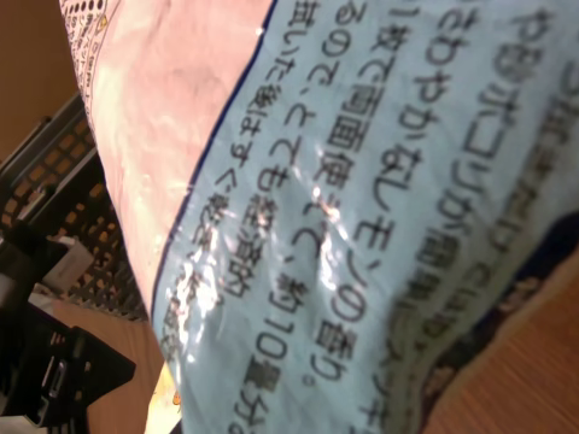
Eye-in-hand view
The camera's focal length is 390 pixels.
[request] Tell me the distance from the viewpoint to the spot at pixel <497, 370>. (in millimeters) Roughly is fine.
[reply] 347 mm
[request] From the camera, how far is the spot at pixel <105, 236>? (in millimeters) Roughly is fine.
[reply] 457 mm
[request] Between the spot at pixel <86, 317> and the spot at pixel <566, 389>, which is at greater depth?
[reply] the spot at pixel <86, 317>
[request] Is the spot at pixel <93, 276> less than 360 mm from the camera? Reply YES or NO.
[reply] NO
[request] i need the depth for the spot at pixel <109, 258>
(in millimeters) Roughly is fine.
[reply] 476 mm
[request] Does the spot at pixel <528, 389> lie beyond 260 mm of the camera? Reply YES or NO.
[reply] YES
